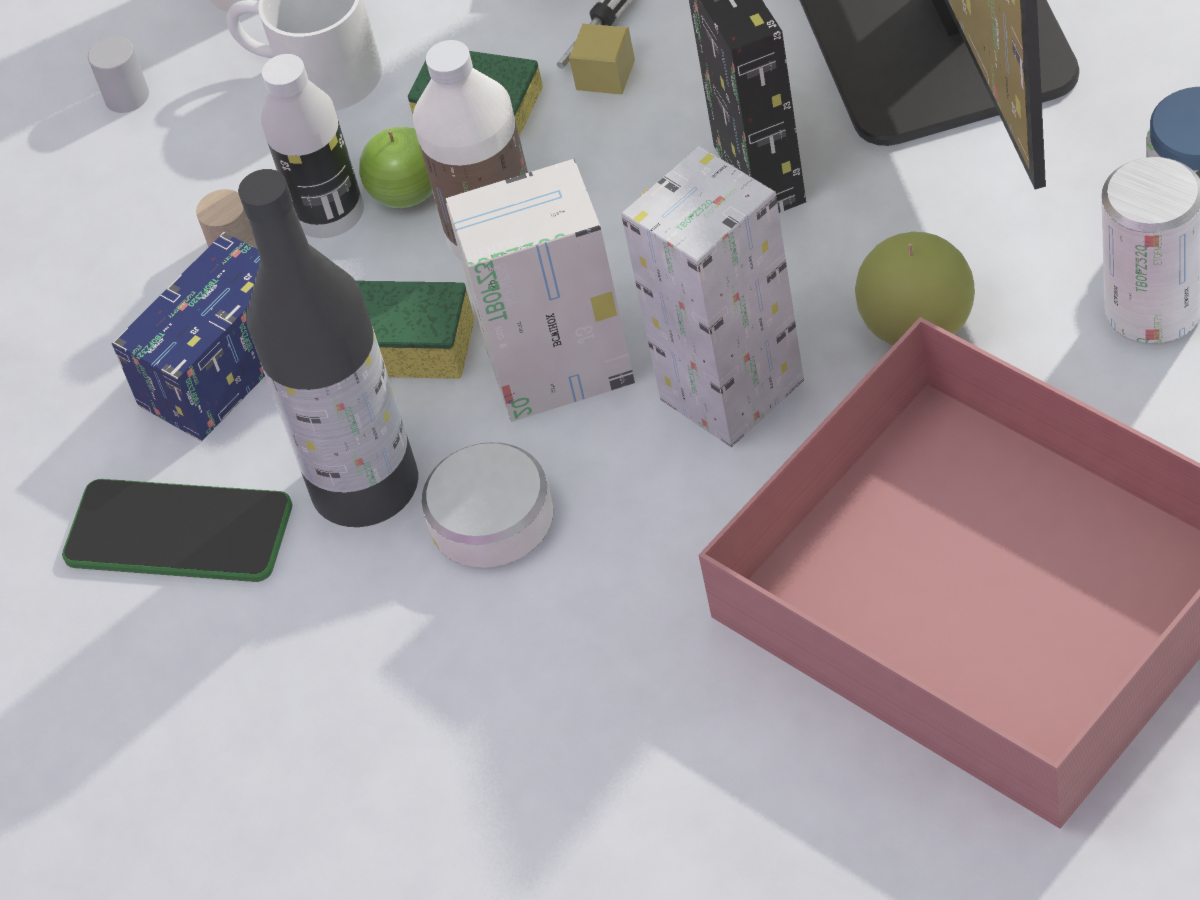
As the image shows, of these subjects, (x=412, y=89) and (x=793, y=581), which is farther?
(x=412, y=89)

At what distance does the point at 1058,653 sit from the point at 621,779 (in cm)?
28.7

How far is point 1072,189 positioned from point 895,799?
51.3 cm

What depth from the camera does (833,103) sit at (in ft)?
7.415

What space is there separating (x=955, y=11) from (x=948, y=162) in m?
0.111

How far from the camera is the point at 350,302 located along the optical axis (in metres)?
1.945

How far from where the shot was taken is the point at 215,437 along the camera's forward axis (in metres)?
2.151

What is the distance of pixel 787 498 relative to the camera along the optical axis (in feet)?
6.549

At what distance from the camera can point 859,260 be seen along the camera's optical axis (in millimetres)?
2164

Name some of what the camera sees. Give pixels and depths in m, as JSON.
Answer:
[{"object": "cube", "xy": [602, 58], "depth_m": 2.272}, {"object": "bin", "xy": [976, 568], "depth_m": 1.985}]

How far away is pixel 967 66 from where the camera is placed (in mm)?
2249

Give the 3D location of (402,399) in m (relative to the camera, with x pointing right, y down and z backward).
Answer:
(-0.138, -0.035, -2.147)

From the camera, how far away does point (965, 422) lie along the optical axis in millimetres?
2058

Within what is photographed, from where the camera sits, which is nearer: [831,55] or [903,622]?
[903,622]

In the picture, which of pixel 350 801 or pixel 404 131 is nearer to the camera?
pixel 350 801

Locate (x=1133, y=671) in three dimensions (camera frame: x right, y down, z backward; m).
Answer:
(0.320, 0.133, -1.841)

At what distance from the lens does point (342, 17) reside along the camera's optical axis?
2.355 meters

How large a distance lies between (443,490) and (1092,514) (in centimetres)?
42.8
